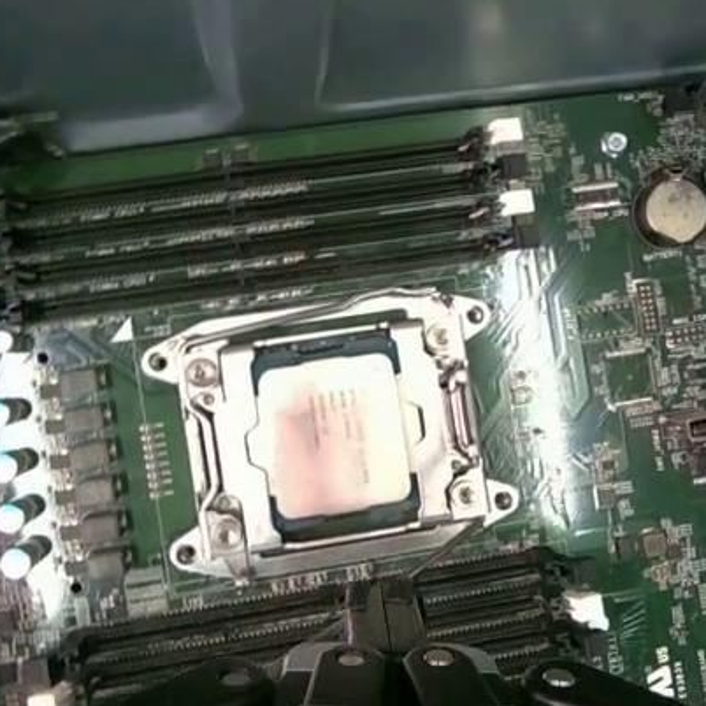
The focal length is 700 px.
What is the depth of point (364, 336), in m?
0.202
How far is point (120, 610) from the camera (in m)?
0.199
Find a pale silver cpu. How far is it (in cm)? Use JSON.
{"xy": [329, 415], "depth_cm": 19.8}
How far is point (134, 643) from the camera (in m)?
0.197
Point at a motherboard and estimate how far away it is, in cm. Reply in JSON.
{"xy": [118, 406], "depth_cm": 20.1}
